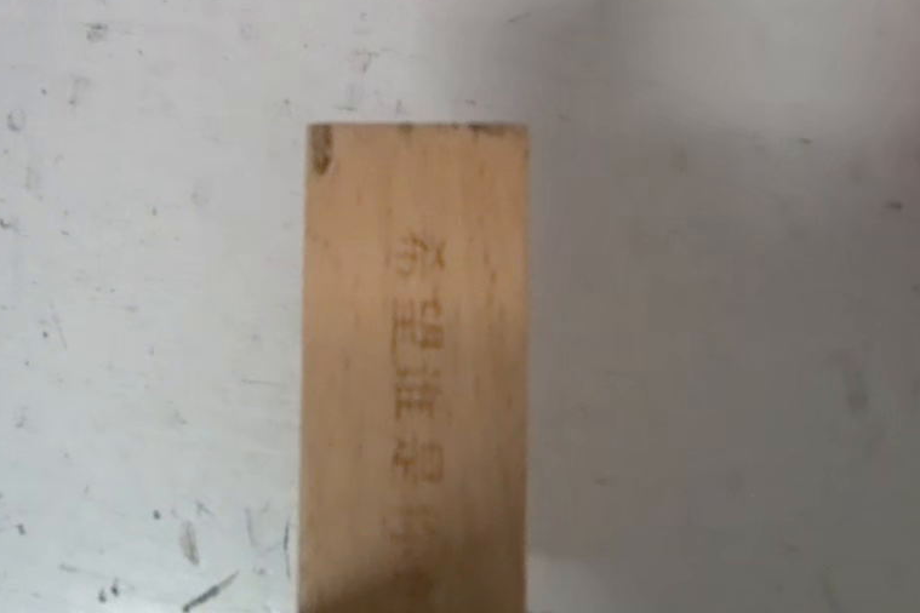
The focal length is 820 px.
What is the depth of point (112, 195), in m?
0.149
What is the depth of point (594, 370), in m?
0.131
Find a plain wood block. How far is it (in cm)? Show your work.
Pixel: (411, 591)
Edges: (301, 502), (524, 503)
Apparent span = √((524 - 301)² + (503 - 502)²) = 223 px
Actual span ≈ 2.4 cm
Distance = focal length × actual span / apparent span = 820 × 2.4 / 223 = 8.8 cm
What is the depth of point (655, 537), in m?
0.128
